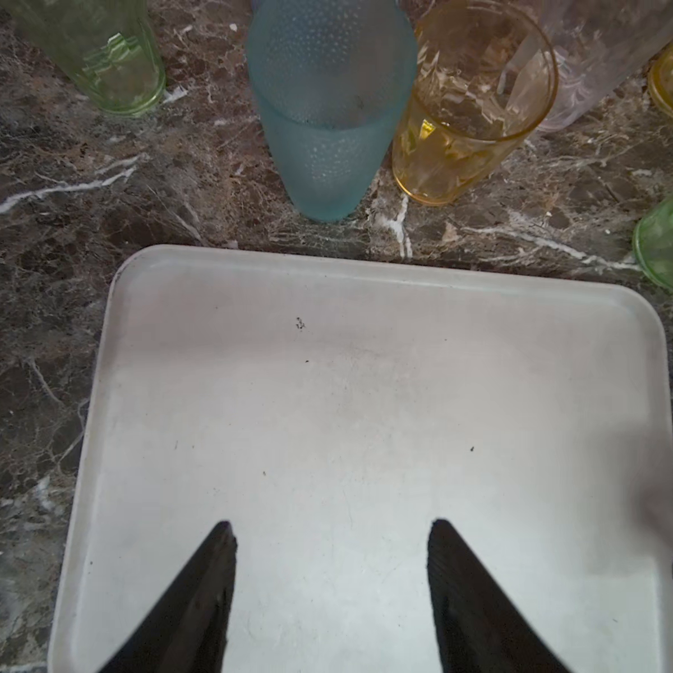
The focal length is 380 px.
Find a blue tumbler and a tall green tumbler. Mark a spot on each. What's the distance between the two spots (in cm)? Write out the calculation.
Blue tumbler: at (330, 52), depth ≈ 17.5 cm
Tall green tumbler: at (94, 36), depth ≈ 22.9 cm
Gap in the image plane ≈ 14.9 cm
Depth gap = 22.9 - 17.5 = 5.4 cm
Distance = √(gap in the image plane² + depth gap²) = √(14.9² + 5.4²) = 15.8 cm
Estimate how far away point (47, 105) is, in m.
0.292
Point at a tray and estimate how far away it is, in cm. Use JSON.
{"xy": [326, 402], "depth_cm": 25.9}
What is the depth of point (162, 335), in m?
0.264
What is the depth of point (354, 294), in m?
0.271
